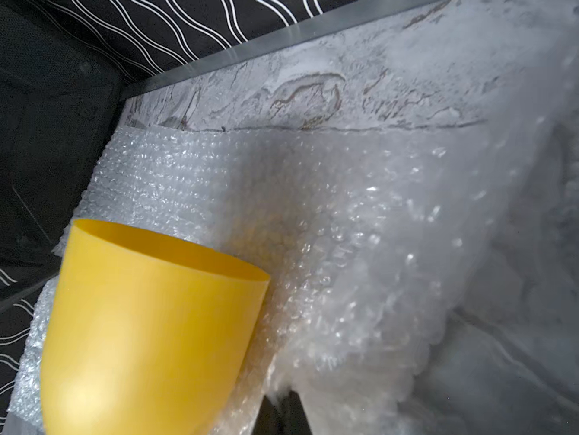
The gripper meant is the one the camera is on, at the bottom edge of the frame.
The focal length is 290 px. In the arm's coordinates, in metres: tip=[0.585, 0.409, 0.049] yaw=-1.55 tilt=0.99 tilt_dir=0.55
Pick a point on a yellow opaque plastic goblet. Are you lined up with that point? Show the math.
Yellow opaque plastic goblet: pixel (147, 350)
Going straight down, the gripper lands at: (331, 404)
Gap right in the image ≈ -0.036 m
Gap up in the image ≈ 0.018 m
Image right, in the arm's axes = (cos(yaw), sin(yaw)) = (cos(-1.55), sin(-1.55)) = (0.021, -1.000)
Image up, in the arm's axes = (-sin(yaw), cos(yaw)) = (1.000, 0.021)
Move = gap right · image right + gap up · image up = -0.036 · (0.021, -1.000) + 0.018 · (1.000, 0.021) = (0.017, 0.036) m
Goal = tip + move = (0.585, 0.409) + (0.017, 0.036) = (0.602, 0.445) m
Length of the move = √(0.017² + 0.036²) = 0.040 m
Lined up (within 0.02 m)? 0.040 ≥ 0.02, so no
